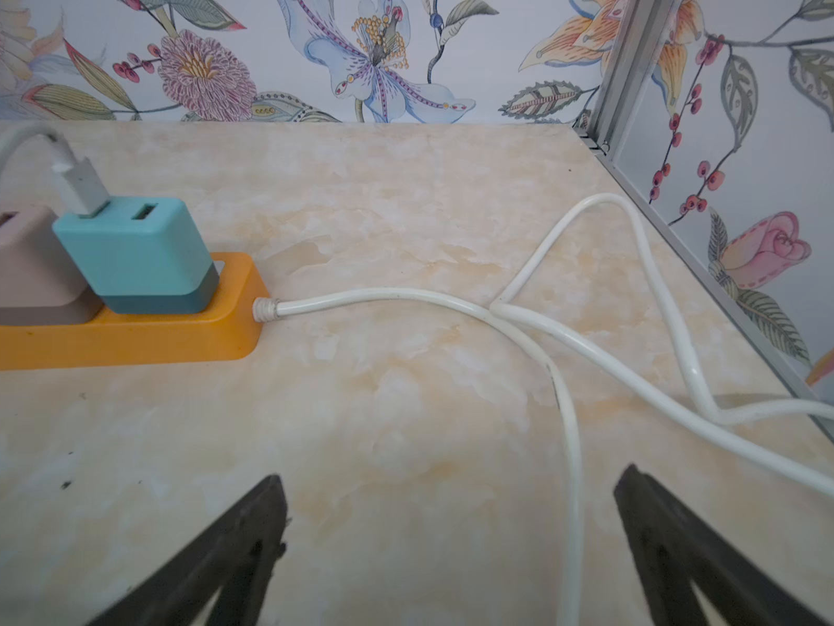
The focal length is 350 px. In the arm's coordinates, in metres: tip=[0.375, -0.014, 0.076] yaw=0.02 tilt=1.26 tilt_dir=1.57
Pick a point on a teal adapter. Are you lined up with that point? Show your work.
Teal adapter: at (136, 249)
Going straight down, the gripper lands at: (447, 556)
Gap right in the image ~ -0.136 m
Gap up in the image ~ 0.086 m
Image right, in the arm's axes = (cos(yaw), sin(yaw)) = (cos(0.02), sin(0.02)) = (1.000, 0.020)
Image up, in the arm's axes = (-sin(yaw), cos(yaw)) = (-0.020, 1.000)
Move = gap right * image right + gap up * image up = -0.136 * (1.000, 0.020) + 0.086 * (-0.020, 1.000) = (-0.138, 0.083) m
Target = tip + move = (0.375, -0.014) + (-0.138, 0.083) = (0.237, 0.069) m
Distance to move = sqrt((-0.138)**2 + 0.083**2) = 0.161 m
Lined up (within 0.02 m)? 0.161 >= 0.02, so no
